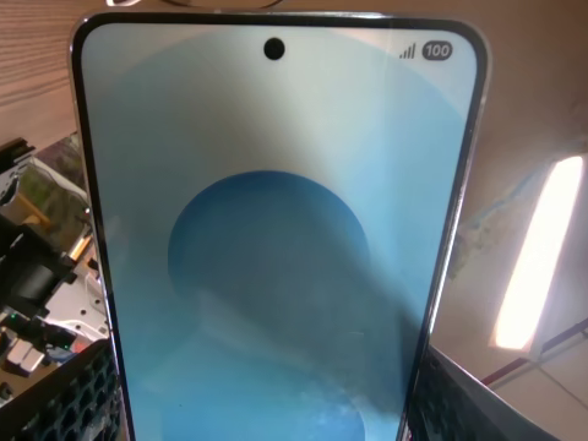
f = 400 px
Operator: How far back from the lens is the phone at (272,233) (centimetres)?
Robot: The z-distance from the camera to the phone at (272,233) is 7.8 centimetres.
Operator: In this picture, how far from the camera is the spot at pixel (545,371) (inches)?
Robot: In camera coordinates, the spot at pixel (545,371) has a depth of 75.4 inches.
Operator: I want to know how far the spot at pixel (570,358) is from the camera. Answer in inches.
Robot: The spot at pixel (570,358) has a depth from the camera of 74.7 inches.
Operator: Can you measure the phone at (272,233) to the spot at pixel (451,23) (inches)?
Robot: Taking depth into account, the phone at (272,233) and the spot at pixel (451,23) are 1.8 inches apart.
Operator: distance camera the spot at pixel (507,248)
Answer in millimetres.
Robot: In camera coordinates, the spot at pixel (507,248) has a depth of 2334 millimetres.
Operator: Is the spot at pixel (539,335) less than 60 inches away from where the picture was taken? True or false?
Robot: false
